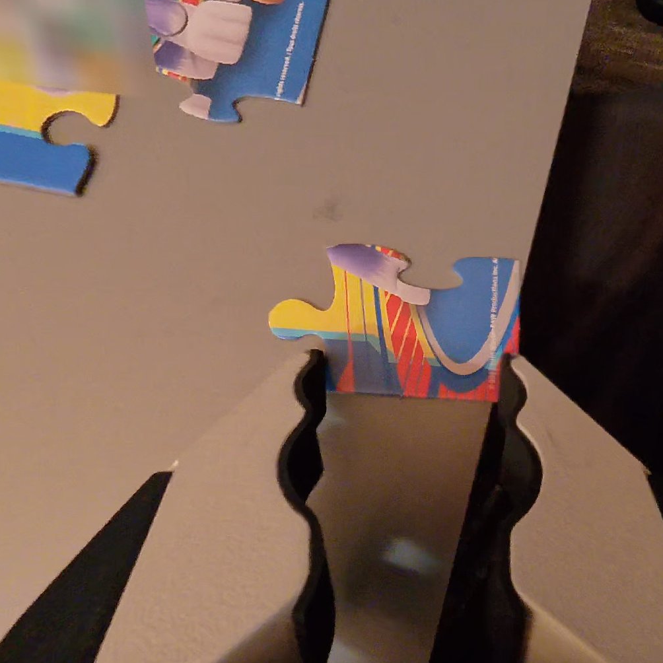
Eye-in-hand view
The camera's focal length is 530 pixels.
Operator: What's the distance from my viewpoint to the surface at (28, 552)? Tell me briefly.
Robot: Approximately 14.7 cm.
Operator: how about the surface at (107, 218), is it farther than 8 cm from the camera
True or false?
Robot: True.
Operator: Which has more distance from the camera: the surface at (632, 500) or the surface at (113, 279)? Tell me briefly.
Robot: The surface at (113, 279) sits farther back.
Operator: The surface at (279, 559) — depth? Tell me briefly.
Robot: It's about 7.5 cm away.
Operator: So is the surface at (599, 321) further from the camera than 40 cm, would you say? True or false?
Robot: False.
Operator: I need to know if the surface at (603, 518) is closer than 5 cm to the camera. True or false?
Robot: False.
